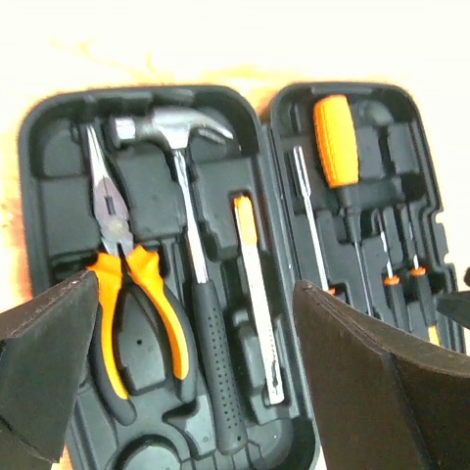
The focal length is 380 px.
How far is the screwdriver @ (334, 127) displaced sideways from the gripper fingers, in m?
Best guess: 0.094 m right.
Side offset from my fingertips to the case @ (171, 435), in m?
Maybe 0.013 m left.
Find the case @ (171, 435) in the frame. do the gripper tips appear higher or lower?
In the frame, the gripper tips appear higher than the case @ (171, 435).
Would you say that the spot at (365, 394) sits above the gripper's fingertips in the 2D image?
No.
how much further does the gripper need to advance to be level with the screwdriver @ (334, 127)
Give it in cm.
The screwdriver @ (334, 127): 15.1 cm.
